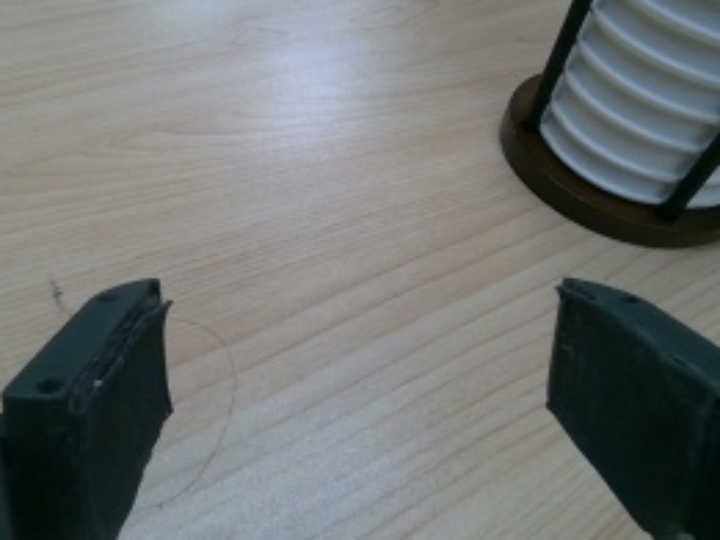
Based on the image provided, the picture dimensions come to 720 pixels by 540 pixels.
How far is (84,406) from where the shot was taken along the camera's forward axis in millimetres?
65

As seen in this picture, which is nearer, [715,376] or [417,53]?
[715,376]

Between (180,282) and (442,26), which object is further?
(442,26)

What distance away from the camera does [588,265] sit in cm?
23.1

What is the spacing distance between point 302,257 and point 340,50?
0.452ft

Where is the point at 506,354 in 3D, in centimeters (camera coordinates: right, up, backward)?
(4.6, -2.7, -19.8)

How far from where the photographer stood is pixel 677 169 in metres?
0.228

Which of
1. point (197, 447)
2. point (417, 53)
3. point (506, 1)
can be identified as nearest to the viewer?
point (197, 447)

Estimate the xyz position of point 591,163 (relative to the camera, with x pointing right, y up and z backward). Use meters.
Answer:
(0.088, 0.041, -0.241)

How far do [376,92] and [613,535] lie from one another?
201mm

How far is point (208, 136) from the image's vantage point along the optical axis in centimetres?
24.1

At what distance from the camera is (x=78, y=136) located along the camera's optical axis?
22.8 cm

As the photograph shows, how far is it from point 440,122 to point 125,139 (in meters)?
0.136

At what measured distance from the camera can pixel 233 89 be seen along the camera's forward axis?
0.264 m

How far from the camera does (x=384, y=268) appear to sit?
0.696 feet

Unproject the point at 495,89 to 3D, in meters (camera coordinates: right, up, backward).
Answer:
(0.064, 0.087, -0.299)

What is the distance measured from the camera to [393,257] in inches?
8.51

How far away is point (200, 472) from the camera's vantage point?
0.155m

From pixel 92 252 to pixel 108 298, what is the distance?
0.117 metres

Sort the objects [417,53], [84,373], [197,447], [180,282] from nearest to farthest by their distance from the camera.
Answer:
[84,373]
[197,447]
[180,282]
[417,53]

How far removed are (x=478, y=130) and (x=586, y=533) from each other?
0.564ft

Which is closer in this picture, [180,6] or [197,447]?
[197,447]

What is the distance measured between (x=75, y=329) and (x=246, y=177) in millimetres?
157
